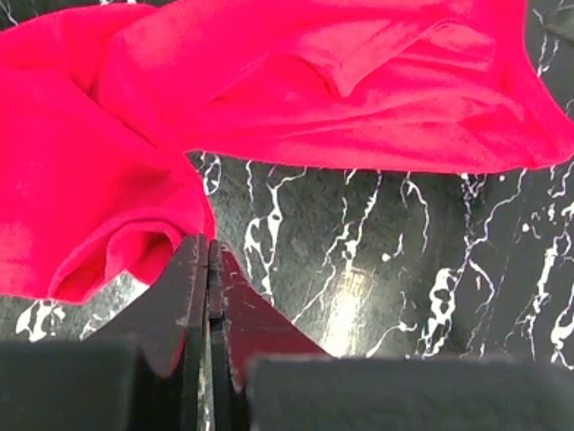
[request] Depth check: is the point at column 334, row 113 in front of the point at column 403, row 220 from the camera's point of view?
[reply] yep
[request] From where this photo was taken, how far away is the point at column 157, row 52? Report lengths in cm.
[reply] roughly 34.8 centimeters
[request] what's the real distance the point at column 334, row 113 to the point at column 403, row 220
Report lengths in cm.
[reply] roughly 11.2 centimeters
